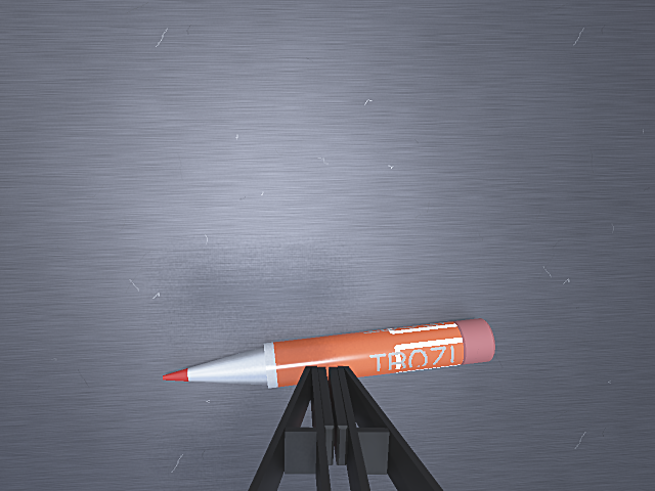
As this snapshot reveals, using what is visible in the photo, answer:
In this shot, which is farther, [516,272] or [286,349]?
[516,272]

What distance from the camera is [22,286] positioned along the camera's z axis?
8.24 inches

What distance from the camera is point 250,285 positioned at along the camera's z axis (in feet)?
0.730

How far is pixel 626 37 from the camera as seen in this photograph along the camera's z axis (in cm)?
24.2

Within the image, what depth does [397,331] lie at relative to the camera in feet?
0.718

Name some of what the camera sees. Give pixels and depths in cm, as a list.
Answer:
- marker (352, 353): 21.1 cm

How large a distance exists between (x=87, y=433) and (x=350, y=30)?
0.211 meters

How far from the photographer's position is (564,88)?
23.9cm

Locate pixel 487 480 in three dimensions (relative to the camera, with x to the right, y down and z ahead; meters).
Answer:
(0.074, 0.109, 0.241)

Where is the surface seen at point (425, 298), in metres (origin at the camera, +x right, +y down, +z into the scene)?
(0.044, 0.024, 0.234)

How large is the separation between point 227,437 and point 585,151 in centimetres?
20.8

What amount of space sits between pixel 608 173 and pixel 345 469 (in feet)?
0.595

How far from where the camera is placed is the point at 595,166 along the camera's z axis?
24.2 centimetres

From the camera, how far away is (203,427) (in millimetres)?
222

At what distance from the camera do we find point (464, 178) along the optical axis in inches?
9.21

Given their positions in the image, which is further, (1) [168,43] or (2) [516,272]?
(2) [516,272]

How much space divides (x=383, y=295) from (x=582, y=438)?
11.7 centimetres
